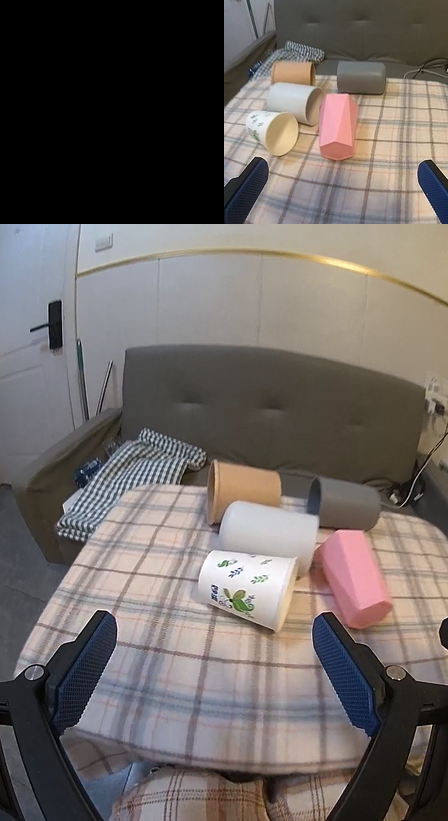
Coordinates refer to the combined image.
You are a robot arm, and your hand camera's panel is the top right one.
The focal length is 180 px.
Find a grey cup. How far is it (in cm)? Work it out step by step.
Pixel: (361, 78)
Opposite edges: (336, 76), (386, 79)
Apparent size = sqrt((386 - 336)^2 + (79 - 76)^2) = 50 px
Actual size ≈ 10.3 cm
Depth = focal length * actual size / apparent size = 180 * 10.3 / 50 = 37.1 cm
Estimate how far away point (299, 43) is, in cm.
105.0
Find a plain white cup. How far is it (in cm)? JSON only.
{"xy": [294, 101], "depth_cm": 30.2}
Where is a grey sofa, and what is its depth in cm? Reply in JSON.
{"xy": [373, 28], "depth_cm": 89.5}
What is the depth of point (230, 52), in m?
1.458
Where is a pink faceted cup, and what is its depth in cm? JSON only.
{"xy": [338, 126], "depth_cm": 25.6}
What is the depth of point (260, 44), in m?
1.001
